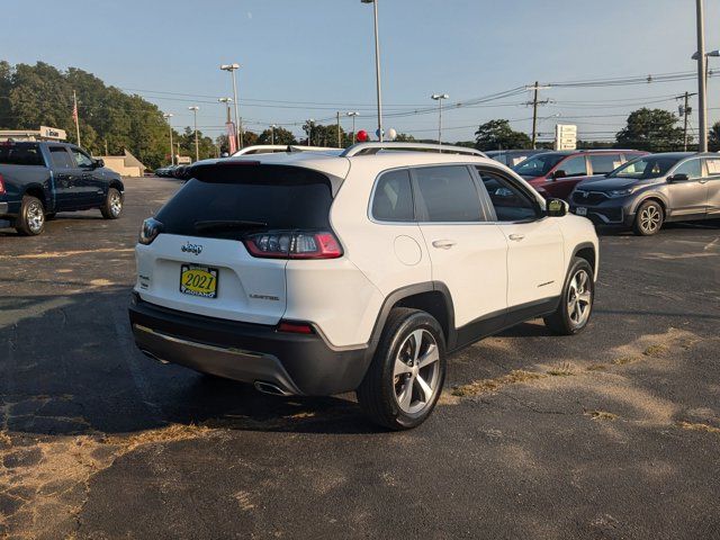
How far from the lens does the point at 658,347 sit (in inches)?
217

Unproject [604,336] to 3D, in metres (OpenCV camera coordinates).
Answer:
(2.28, 0.62, 5.86)

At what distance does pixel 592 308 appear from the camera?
259 inches

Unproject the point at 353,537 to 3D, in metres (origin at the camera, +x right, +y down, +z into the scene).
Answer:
(-0.03, 1.16, 2.73)

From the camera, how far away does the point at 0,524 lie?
2.81 meters

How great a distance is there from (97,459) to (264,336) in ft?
3.83

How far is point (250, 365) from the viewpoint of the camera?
333cm

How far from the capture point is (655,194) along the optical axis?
13.0 metres

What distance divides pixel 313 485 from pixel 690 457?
2074 millimetres

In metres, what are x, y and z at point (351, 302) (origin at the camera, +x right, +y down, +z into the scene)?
(-0.05, 0.17, 3.36)

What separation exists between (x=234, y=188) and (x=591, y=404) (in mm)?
2723

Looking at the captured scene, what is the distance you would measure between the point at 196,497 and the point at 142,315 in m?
1.26

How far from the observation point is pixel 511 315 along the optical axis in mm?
4758

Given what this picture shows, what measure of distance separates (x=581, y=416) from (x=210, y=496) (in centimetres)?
234

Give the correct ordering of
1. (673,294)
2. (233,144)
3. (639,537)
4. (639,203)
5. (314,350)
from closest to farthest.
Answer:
(639,537), (314,350), (673,294), (639,203), (233,144)

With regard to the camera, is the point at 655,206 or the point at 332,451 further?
the point at 655,206

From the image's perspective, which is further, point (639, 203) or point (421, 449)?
point (639, 203)

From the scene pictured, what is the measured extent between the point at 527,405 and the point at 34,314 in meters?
5.01

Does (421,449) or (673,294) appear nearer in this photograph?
(421,449)

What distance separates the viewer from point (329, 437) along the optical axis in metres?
3.71

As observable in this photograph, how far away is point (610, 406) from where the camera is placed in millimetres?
4188

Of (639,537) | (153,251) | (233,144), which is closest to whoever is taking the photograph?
(639,537)

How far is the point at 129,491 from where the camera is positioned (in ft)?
10.2
